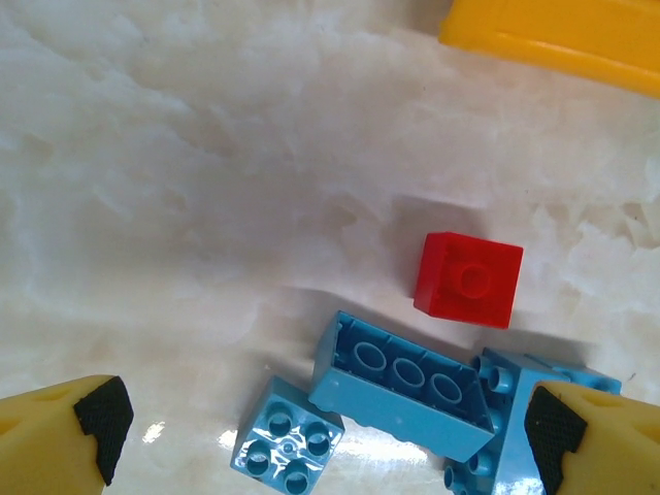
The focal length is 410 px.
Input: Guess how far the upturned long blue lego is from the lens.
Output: 15 centimeters
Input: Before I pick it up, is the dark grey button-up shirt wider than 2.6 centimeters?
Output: No dark grey button-up shirt in view, so I can't say.
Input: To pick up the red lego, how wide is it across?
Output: 4 centimeters
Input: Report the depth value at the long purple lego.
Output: The camera can't see the long purple lego from here.
